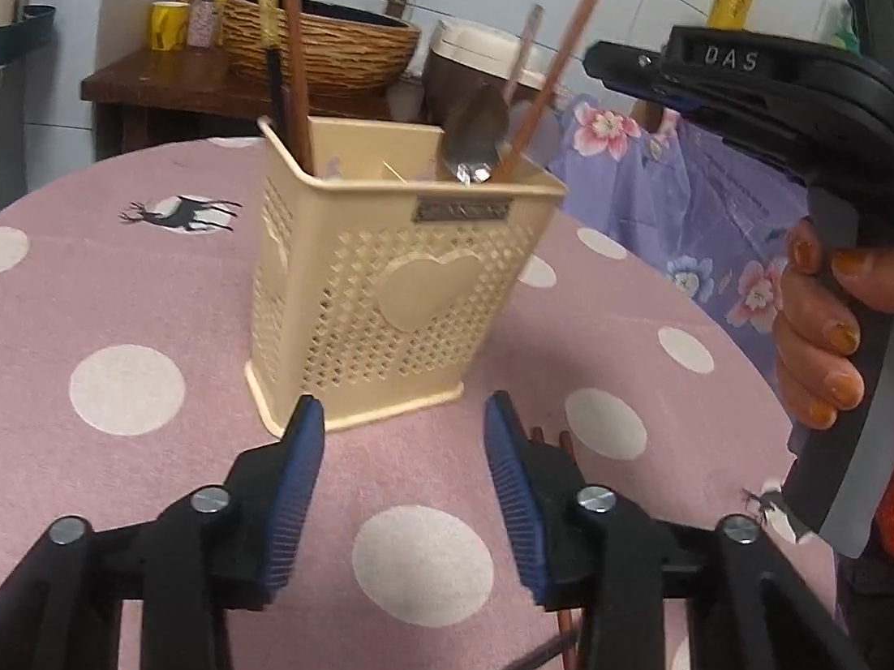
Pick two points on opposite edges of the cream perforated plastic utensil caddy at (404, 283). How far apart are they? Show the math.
True span ≈ 16.6 cm
Edges: (397, 413), (414, 125)
Span in pixels = √((414 - 397)² + (413 - 125)²) = 289 px
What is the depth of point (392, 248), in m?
0.203
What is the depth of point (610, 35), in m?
1.155
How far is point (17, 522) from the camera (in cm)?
15.9
